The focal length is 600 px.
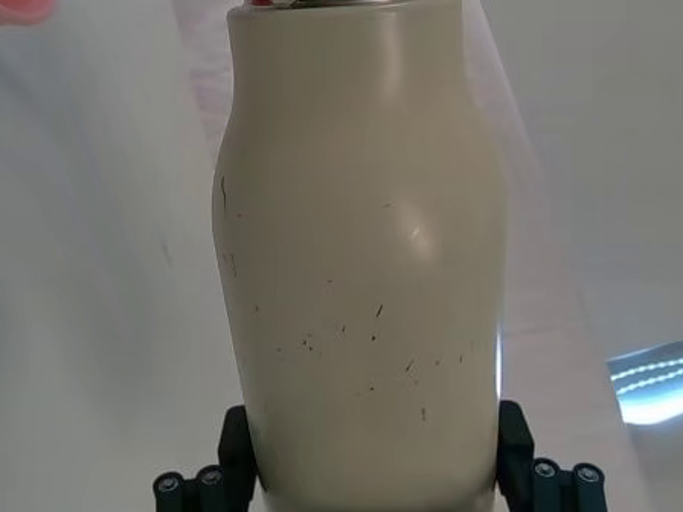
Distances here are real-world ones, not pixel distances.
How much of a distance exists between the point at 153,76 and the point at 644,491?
573 mm

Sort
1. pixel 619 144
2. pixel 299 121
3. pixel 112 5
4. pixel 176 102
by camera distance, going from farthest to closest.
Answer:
1. pixel 619 144
2. pixel 176 102
3. pixel 112 5
4. pixel 299 121

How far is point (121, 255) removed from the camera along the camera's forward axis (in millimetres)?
341

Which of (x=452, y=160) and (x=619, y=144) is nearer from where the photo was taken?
(x=452, y=160)

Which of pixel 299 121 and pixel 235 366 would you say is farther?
pixel 235 366

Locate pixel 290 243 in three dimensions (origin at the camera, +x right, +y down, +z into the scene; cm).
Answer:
(-1.0, -0.3, 11.4)

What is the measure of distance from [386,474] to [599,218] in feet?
2.258

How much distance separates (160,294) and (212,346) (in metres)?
0.083

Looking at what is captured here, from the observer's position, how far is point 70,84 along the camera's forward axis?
338 mm

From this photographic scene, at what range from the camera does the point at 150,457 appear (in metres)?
0.306

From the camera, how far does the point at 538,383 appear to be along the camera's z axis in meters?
0.568

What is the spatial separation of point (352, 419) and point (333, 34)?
79 mm

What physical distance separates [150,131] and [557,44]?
506 mm

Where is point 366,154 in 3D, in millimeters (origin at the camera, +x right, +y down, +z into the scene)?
(5, -18, 109)

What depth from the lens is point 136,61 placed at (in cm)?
46.1

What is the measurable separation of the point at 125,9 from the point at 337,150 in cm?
44.1

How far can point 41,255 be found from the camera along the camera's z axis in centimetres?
26.5

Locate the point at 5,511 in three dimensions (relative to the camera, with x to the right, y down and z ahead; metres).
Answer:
(-0.111, 0.084, 0.202)

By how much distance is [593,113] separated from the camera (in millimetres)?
720

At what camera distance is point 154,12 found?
0.550 m

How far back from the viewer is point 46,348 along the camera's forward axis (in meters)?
0.248

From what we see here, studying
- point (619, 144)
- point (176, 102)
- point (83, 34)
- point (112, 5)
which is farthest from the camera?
point (619, 144)

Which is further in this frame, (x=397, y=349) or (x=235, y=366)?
(x=235, y=366)
